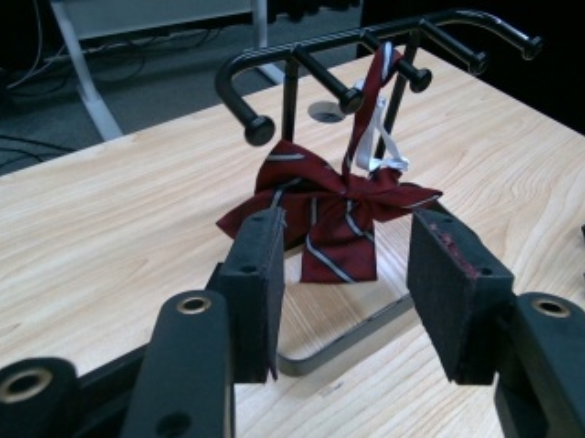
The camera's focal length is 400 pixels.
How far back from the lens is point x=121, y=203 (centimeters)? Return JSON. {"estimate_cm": 38.3}
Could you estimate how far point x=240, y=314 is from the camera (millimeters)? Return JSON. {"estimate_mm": 76}
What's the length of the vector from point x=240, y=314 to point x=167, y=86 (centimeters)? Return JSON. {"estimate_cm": 179.4}
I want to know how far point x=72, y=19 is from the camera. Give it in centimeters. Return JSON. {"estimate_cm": 138.0}
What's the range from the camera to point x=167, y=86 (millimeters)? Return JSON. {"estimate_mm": 1694}
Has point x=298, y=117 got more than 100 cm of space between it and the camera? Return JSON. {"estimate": false}
